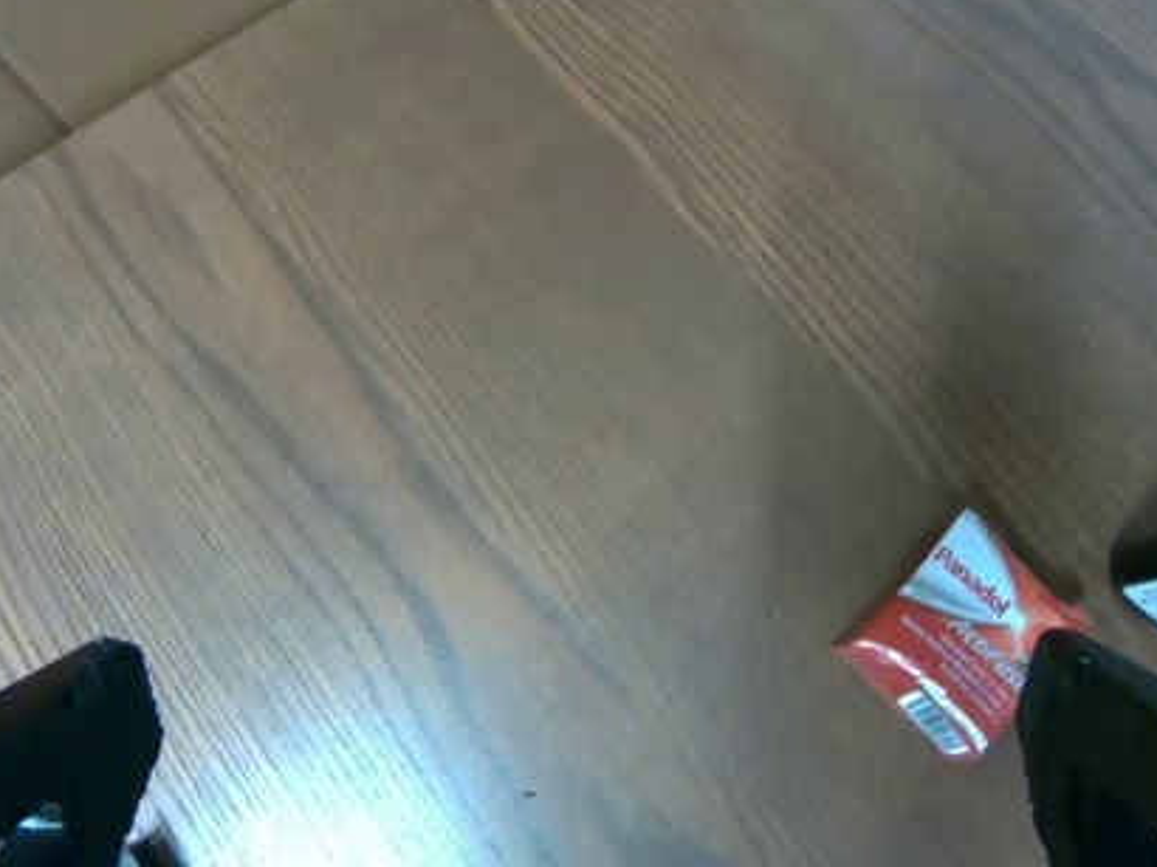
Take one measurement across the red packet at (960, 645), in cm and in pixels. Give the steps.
True span ≈ 8.4 cm
Edges: (900, 710), (1029, 572)
Span in the image = √((1029 - 900)² + (710 - 572)²) = 189 px
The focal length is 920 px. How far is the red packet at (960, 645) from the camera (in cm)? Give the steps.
Distance from the camera = focal length × true span / span in the image = 920 × 8.4 / 189 = 40.9 cm
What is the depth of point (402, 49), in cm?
54.8
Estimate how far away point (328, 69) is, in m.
0.544
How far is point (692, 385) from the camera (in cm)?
47.4
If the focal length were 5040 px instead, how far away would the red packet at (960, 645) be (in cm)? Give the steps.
Distance from the camera = focal length × true span / span in the image = 5040 × 8.4 / 189 = 224.0 cm
